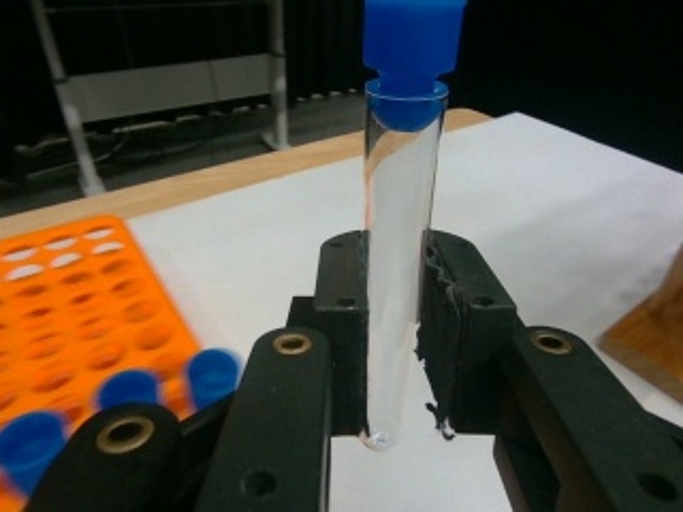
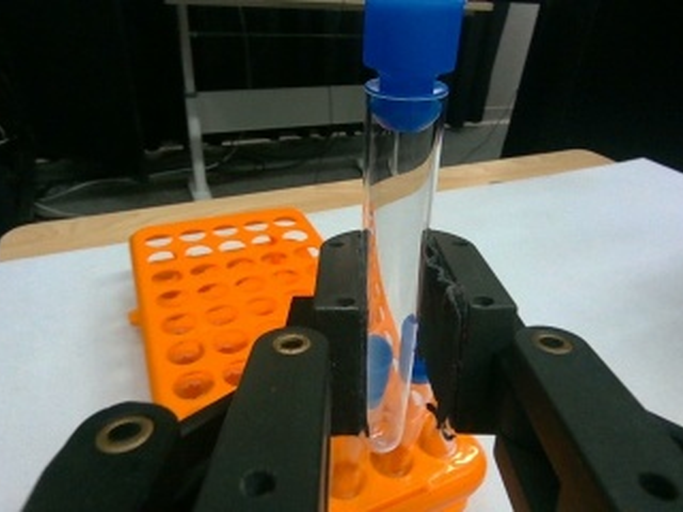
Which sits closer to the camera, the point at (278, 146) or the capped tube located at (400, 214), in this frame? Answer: the capped tube located at (400, 214)
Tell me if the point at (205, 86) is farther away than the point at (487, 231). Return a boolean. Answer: true
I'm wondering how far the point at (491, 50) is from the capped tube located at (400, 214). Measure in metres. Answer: 2.785m
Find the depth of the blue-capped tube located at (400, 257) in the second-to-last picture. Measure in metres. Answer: 0.080m
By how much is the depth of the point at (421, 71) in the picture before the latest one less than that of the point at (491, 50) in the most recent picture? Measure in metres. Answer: 2.433m
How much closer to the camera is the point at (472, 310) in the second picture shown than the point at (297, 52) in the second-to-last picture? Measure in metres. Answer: 2.233m
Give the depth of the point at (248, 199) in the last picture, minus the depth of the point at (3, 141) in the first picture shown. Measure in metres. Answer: -0.880m
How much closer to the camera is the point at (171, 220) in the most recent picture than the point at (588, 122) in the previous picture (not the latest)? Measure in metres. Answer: 0.571m
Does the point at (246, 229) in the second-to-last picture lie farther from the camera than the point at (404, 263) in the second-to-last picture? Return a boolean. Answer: true
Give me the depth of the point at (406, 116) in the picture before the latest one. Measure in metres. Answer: 0.068m
